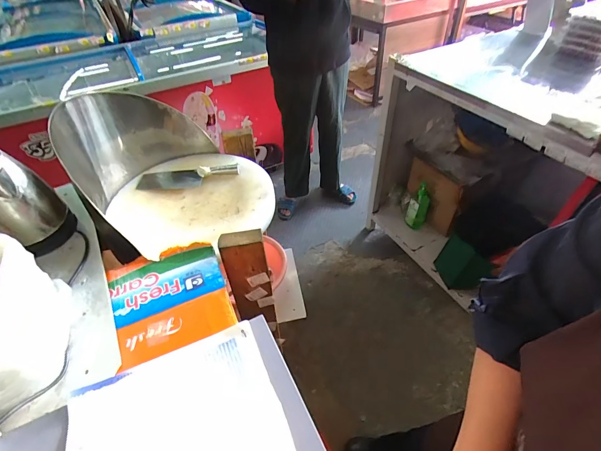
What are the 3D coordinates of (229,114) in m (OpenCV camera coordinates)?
(-0.416, -0.649, 1.893)

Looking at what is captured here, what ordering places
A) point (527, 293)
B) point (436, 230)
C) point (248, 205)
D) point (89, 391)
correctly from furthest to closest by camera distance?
point (436, 230) > point (248, 205) > point (89, 391) > point (527, 293)

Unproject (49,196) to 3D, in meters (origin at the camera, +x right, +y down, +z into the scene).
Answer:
(-0.577, -0.066, 0.747)

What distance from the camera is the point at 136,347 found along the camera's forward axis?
606 mm

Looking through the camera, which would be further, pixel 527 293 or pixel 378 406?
pixel 378 406

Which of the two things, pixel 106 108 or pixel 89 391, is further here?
pixel 106 108

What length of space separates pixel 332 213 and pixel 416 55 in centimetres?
104.5

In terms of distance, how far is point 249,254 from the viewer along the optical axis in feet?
2.46

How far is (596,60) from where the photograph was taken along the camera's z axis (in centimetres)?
122.4

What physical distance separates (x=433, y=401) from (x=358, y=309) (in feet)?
1.58

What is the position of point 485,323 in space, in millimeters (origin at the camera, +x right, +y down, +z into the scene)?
(203, 107, 356)

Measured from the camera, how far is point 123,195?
1.00m

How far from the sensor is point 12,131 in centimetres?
143.7

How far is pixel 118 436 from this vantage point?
1.538ft

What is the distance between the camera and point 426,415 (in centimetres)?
119.3

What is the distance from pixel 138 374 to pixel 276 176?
6.302ft

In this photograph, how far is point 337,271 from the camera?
1.71 metres

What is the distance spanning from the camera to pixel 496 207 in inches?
60.82

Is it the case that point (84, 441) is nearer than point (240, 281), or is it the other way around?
point (84, 441)

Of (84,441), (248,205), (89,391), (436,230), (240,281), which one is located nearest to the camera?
(84,441)

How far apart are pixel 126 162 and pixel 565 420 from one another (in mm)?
1137

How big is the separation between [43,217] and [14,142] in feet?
3.47

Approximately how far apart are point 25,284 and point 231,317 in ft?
1.18
